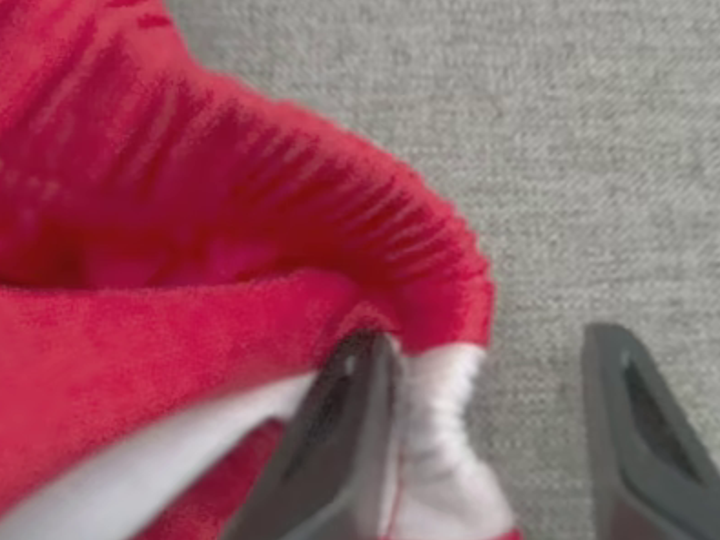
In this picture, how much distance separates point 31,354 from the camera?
3.23 inches

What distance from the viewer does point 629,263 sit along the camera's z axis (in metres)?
0.108

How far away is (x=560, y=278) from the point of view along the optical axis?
0.108m

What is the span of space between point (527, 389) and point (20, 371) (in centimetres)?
5.3

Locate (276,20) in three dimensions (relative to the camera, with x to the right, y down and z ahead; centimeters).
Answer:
(-1.1, -3.5, 12.9)

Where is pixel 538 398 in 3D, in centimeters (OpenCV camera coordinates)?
(2.1, 1.5, 10.1)

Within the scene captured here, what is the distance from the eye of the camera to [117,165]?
0.086m

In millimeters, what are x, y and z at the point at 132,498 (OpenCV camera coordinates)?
(-21, 22, 87)

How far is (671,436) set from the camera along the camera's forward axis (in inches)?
3.18

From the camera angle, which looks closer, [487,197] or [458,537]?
[458,537]

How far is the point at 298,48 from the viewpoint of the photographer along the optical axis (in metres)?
0.126

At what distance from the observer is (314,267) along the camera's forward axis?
0.330ft

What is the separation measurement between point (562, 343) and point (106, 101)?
56mm

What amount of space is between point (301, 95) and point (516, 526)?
0.063 m

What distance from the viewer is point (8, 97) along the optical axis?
8.0 cm

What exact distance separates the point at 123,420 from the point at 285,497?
1.8cm

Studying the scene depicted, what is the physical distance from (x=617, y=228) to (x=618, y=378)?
2.8 cm

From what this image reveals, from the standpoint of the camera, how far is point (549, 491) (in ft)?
0.317

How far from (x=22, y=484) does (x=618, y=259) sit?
0.070m

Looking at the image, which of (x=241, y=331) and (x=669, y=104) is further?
(x=669, y=104)

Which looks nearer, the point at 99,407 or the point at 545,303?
the point at 99,407
